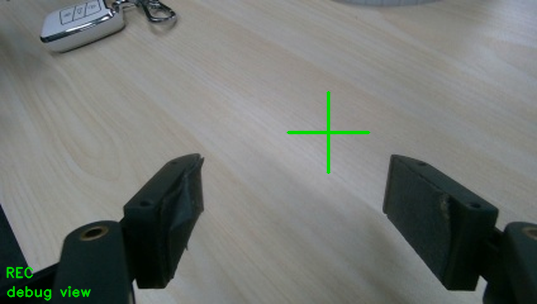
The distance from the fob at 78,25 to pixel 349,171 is 232 millimetres.
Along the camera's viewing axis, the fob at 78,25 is 215 millimetres out.
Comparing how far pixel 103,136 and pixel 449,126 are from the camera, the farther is pixel 103,136.
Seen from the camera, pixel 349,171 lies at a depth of 140 millimetres.
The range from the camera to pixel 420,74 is 156 millimetres.
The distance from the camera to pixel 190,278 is 134 millimetres.
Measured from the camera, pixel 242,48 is 190 millimetres away.
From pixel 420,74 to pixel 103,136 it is 200 millimetres.
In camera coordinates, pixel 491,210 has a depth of 63 millimetres.
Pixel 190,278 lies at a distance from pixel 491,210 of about 124 millimetres.
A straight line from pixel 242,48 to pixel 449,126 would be 134 millimetres long.
